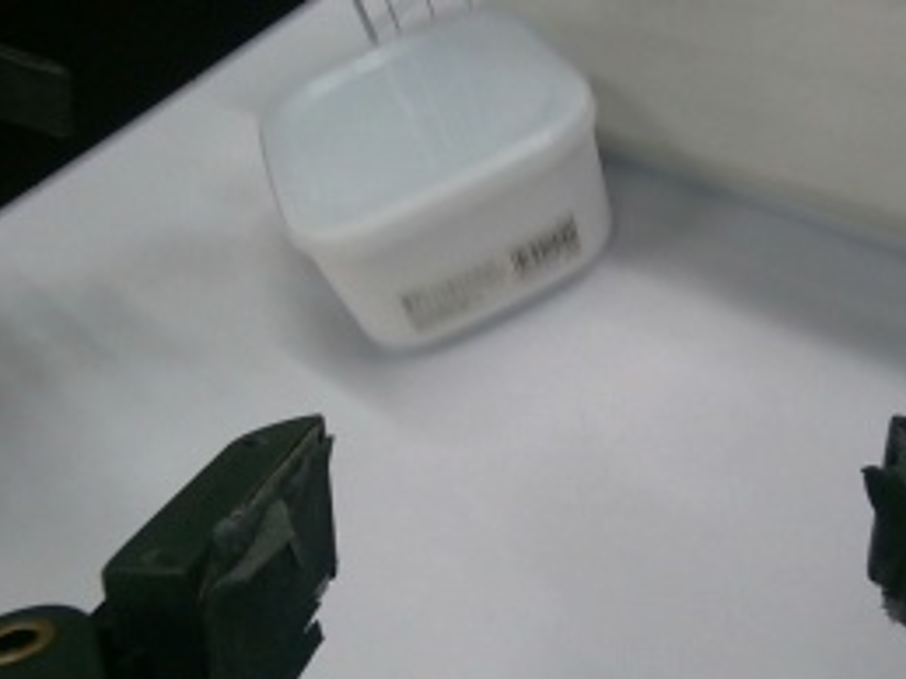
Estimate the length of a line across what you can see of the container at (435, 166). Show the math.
Physical size ≈ 10.7 cm
Edges: (299, 250), (593, 102)
Apparent size = √((593 − 299)² + (250 − 102)²) = 329 px
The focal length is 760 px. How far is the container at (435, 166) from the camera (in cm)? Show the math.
Depth = focal length × physical size / apparent size = 760 × 10.7 / 329 = 24.7 cm
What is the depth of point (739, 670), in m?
0.192
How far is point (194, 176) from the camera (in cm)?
42.1
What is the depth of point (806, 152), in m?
0.279
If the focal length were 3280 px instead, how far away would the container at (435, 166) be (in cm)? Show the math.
Depth = focal length × physical size / apparent size = 3280 × 10.7 / 329 = 106.7 cm
